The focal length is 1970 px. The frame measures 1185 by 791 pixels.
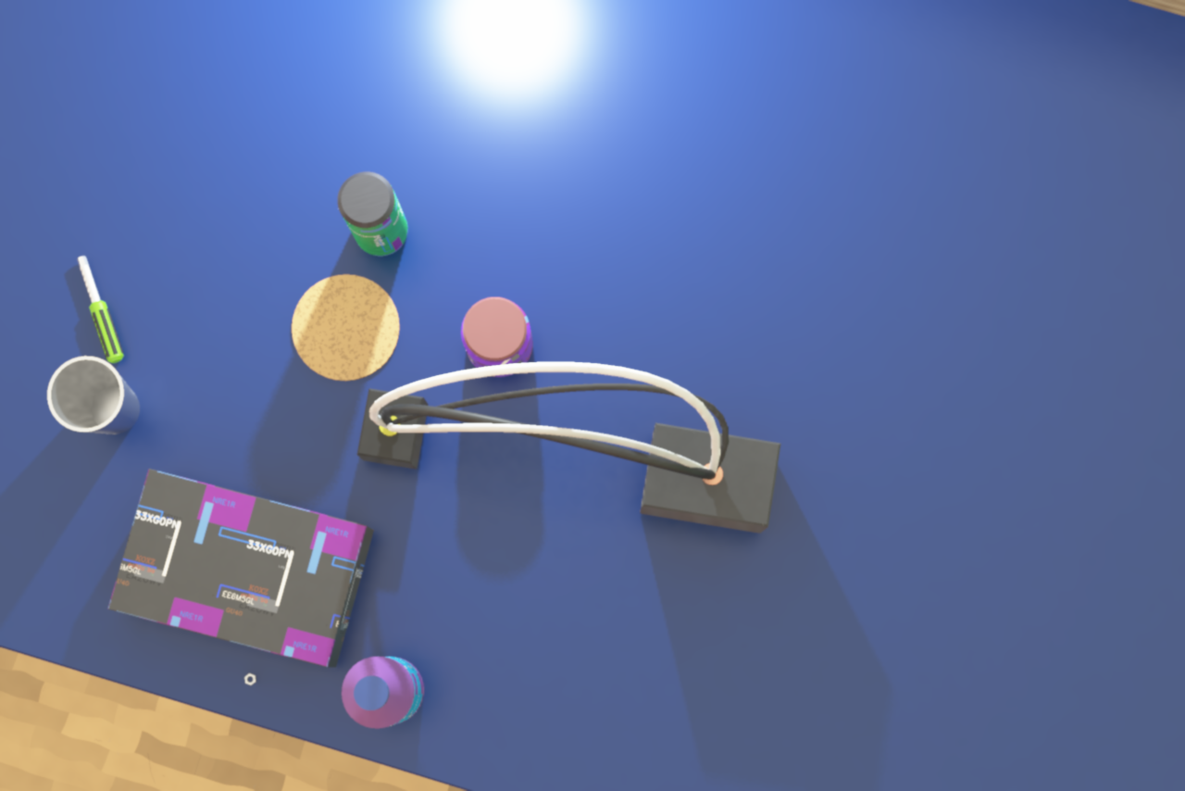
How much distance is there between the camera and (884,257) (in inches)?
76.16

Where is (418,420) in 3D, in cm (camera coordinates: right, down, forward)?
(-16.4, 2.4, 185.8)

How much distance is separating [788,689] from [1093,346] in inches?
17.67

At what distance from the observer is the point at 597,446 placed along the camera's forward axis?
1.708 metres

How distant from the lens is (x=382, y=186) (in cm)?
180.8

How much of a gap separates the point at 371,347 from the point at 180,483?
228 millimetres

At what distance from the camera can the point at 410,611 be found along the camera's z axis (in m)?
1.889

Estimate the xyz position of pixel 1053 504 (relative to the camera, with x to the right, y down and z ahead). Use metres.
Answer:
(0.445, 0.105, 1.901)

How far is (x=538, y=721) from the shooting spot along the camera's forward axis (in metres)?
1.875

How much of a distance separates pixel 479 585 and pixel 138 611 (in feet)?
1.050

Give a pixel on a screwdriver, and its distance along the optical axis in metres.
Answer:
(101, 317), 1.912 metres

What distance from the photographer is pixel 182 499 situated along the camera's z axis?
183.9cm

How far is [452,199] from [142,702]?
95.2 cm

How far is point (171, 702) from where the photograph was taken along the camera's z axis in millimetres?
2544

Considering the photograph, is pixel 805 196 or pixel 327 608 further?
pixel 805 196

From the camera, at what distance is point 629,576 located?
6.211 feet

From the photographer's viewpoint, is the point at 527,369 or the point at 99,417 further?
the point at 99,417

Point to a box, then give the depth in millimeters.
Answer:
[242,569], 1830 millimeters
